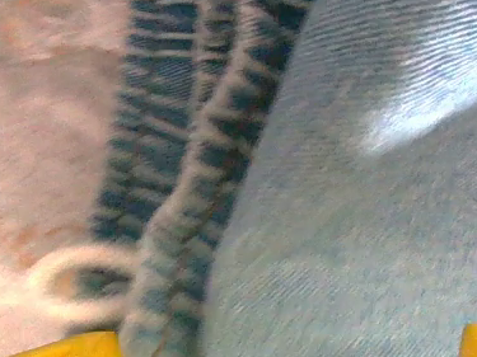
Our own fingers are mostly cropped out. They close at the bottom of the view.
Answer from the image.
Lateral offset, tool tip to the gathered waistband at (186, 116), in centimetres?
Best guess: 2.8 centimetres left.
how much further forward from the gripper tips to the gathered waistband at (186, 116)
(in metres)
Approximately 0.061 metres.
